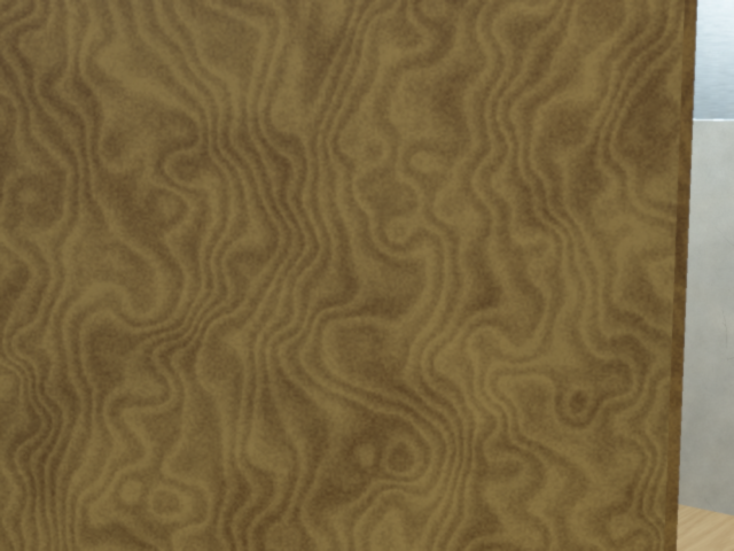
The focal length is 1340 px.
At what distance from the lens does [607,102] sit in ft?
0.757

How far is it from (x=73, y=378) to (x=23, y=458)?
0.060 ft

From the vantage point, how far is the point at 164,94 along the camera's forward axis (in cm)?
23.6

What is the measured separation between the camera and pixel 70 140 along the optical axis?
0.782 feet

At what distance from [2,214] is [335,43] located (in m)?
0.067

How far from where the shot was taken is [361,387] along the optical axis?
241mm

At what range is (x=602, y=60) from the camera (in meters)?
0.230

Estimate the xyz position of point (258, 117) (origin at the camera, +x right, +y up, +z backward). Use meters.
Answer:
(-0.019, 0.028, -0.235)

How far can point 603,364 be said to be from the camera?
0.778 ft

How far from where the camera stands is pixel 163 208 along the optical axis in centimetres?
23.9

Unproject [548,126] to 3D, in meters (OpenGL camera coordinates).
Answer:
(0.032, 0.026, -0.232)

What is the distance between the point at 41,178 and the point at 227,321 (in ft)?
0.138

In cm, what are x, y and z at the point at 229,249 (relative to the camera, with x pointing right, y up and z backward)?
(-2.4, 0.5, -23.9)

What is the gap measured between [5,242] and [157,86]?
4.0cm

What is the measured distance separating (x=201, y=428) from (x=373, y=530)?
0.120 feet

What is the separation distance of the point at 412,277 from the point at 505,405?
0.093 ft

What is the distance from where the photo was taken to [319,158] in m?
0.236

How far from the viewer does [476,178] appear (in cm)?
23.4
